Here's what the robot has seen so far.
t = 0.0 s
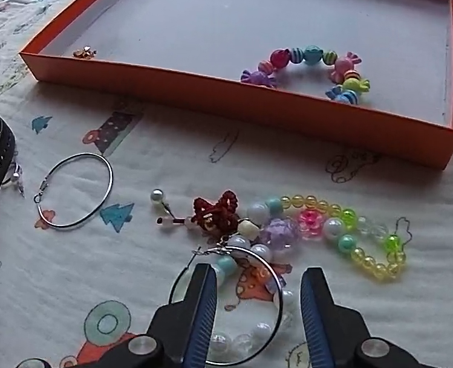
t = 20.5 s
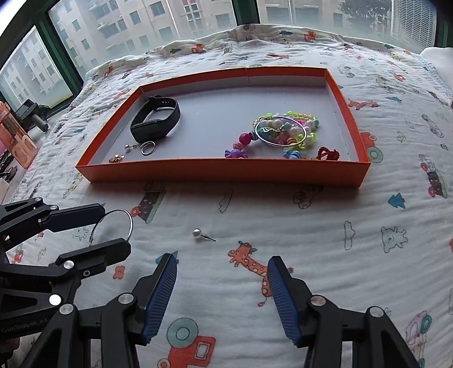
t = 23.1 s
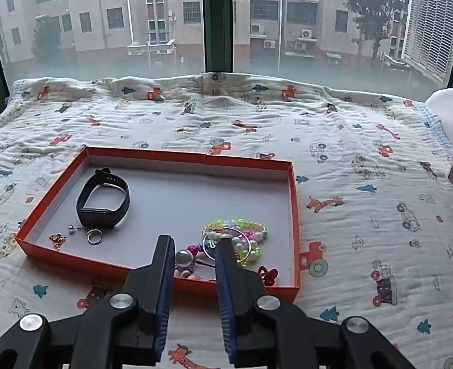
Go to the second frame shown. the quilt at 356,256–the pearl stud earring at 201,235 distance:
0.115 metres.
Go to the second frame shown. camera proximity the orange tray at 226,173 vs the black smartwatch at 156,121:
The orange tray.
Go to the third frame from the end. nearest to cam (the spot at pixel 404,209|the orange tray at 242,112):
The spot at pixel 404,209.
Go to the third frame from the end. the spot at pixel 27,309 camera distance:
0.160 metres.
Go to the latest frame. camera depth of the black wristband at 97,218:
0.314 metres.
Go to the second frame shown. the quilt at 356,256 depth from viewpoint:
0.119 metres.
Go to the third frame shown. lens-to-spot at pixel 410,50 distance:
0.539 metres.
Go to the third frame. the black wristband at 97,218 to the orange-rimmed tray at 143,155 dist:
0.126 metres.
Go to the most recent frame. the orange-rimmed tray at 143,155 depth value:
0.406 metres.
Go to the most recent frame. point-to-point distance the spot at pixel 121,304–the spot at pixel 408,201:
0.412 metres.
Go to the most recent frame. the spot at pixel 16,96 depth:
0.564 metres.
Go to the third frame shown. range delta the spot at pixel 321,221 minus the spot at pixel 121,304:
0.267 metres.
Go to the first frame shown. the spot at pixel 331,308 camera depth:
0.093 metres.
